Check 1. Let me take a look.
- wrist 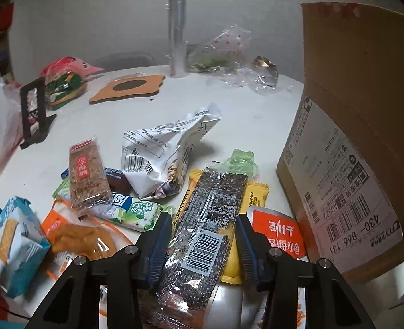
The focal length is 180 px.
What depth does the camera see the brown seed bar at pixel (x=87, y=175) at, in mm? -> 147 mm
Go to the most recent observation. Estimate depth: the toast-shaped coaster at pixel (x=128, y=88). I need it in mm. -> 395 mm
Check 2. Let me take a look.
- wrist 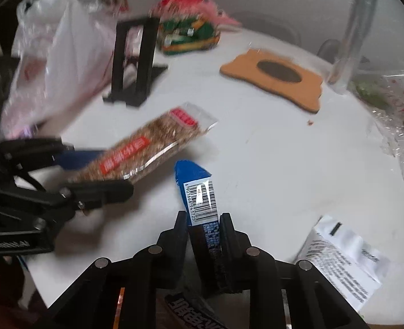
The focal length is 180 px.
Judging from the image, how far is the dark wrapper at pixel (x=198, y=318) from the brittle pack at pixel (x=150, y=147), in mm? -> 131 mm
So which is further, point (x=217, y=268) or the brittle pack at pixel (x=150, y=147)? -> the brittle pack at pixel (x=150, y=147)
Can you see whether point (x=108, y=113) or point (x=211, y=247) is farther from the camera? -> point (x=108, y=113)
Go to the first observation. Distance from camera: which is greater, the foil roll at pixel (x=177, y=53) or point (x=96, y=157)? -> the foil roll at pixel (x=177, y=53)
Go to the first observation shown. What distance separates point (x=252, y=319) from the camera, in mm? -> 77 mm
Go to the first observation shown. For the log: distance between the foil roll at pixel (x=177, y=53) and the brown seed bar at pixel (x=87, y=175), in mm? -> 449 mm
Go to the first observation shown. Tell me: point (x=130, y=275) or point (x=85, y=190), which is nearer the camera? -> point (x=130, y=275)
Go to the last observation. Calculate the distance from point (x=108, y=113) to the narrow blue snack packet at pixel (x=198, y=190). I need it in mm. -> 207 mm
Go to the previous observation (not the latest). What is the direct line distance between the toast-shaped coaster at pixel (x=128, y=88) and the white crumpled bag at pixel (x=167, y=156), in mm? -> 344 mm
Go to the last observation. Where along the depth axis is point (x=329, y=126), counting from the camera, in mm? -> 218 mm
